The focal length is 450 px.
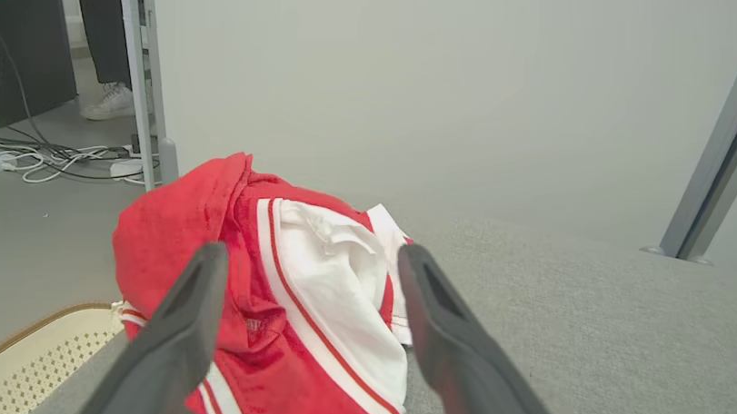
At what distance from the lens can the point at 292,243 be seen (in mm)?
260

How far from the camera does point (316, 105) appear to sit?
0.84m

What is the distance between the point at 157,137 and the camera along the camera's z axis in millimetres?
999

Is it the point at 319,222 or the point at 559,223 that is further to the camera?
the point at 559,223

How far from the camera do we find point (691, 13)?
0.62 meters

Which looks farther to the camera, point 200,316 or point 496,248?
point 496,248

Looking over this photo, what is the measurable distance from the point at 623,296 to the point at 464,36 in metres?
0.49

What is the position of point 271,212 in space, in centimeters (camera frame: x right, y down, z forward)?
(-6.0, 0.4, 26.9)

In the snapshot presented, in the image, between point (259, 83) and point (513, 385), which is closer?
point (513, 385)

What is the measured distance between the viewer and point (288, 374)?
0.23 metres

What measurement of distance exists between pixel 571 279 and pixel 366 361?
0.22 metres

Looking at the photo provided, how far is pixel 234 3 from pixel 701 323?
82.0 cm

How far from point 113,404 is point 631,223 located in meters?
0.83

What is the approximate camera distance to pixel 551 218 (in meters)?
0.79

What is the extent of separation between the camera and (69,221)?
1140mm

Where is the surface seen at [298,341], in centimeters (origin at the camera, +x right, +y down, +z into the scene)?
(-4.0, 7.7, 24.8)

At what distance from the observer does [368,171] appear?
0.87 m

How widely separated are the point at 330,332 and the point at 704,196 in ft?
2.33

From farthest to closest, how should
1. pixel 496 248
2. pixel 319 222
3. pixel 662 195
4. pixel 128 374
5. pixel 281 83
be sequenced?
pixel 281 83, pixel 662 195, pixel 496 248, pixel 319 222, pixel 128 374

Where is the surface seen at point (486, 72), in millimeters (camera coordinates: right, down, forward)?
(184, -213, 732)

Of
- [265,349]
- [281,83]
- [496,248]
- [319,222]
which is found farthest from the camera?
[281,83]

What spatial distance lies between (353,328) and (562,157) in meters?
0.61

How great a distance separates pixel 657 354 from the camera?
0.31 metres
